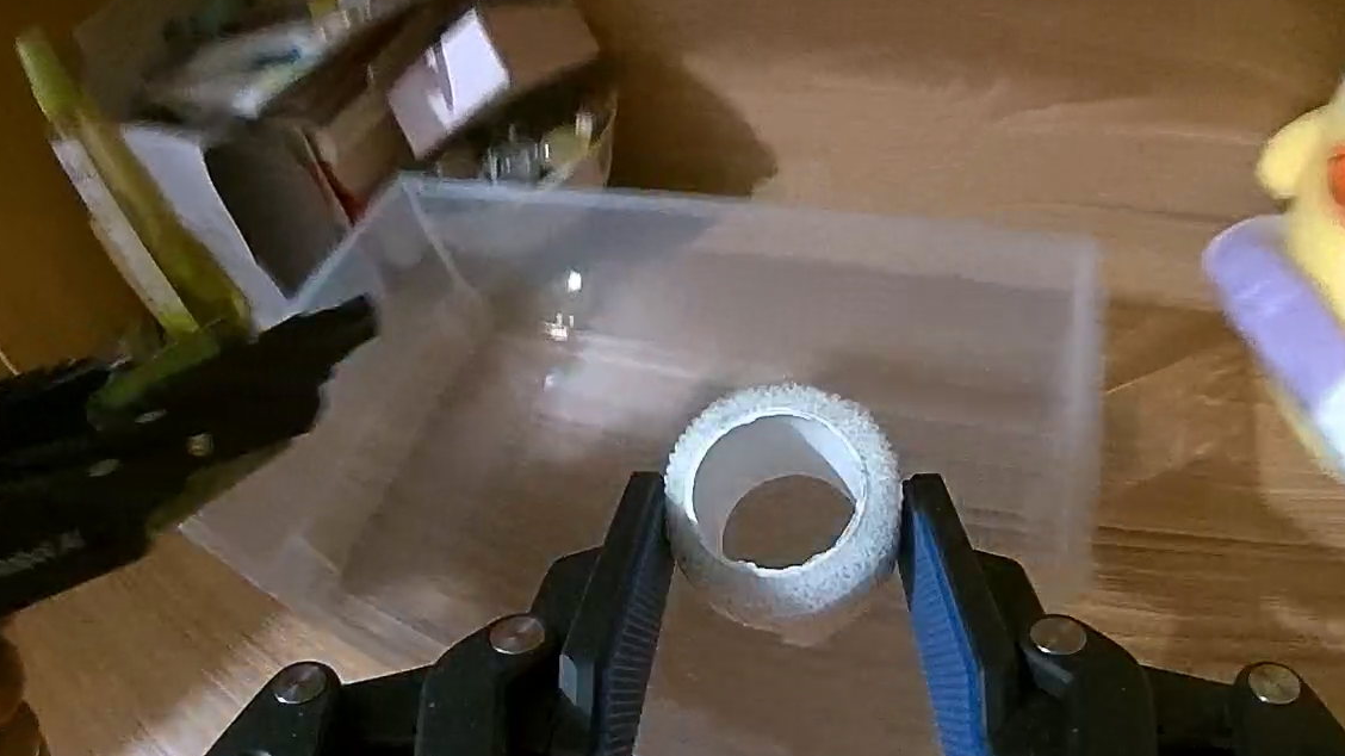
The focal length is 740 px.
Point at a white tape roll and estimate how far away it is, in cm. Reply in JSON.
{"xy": [756, 437], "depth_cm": 12.9}
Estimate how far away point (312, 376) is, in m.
0.167
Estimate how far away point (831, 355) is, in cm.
25.5
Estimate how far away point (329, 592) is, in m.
0.226
